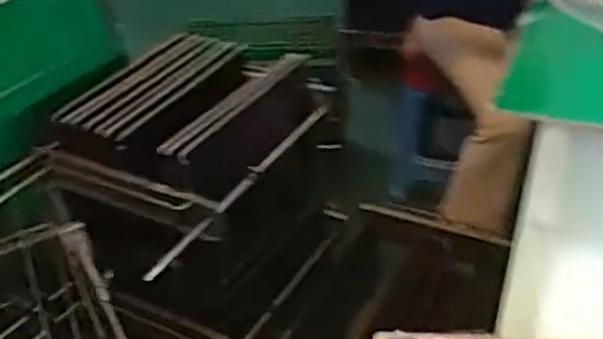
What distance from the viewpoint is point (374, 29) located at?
2511 mm

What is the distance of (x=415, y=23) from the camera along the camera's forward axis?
205.4 centimetres

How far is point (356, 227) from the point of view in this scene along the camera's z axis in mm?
1782

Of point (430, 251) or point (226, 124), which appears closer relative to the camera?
point (226, 124)

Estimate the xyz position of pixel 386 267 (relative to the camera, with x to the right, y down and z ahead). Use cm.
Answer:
(21.8, 25.1, 177.4)

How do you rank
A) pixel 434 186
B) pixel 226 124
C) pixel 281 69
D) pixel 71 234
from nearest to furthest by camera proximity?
pixel 71 234 → pixel 226 124 → pixel 281 69 → pixel 434 186

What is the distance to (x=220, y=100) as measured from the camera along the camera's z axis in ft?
4.673

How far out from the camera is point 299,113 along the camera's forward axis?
1.430 m

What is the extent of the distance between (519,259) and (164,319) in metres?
0.935

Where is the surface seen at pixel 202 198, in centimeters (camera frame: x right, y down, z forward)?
(-18.1, 5.4, 125.7)

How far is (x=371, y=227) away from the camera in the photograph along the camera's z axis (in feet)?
5.827

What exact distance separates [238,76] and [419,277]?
2.237ft

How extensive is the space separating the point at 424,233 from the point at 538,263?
991 millimetres

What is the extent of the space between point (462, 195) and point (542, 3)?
503mm

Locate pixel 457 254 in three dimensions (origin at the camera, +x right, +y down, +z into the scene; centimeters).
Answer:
(38.0, 20.7, 169.2)

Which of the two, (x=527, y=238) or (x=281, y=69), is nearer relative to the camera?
(x=527, y=238)

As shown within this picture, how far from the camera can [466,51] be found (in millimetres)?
1996

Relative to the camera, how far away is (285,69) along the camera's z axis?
1494mm

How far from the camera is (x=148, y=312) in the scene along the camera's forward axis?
4.878ft

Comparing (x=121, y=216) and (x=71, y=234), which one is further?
(x=121, y=216)

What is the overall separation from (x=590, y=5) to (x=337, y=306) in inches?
36.92

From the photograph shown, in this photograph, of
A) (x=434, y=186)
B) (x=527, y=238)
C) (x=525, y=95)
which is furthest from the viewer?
(x=434, y=186)

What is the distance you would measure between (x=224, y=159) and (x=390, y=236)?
617mm
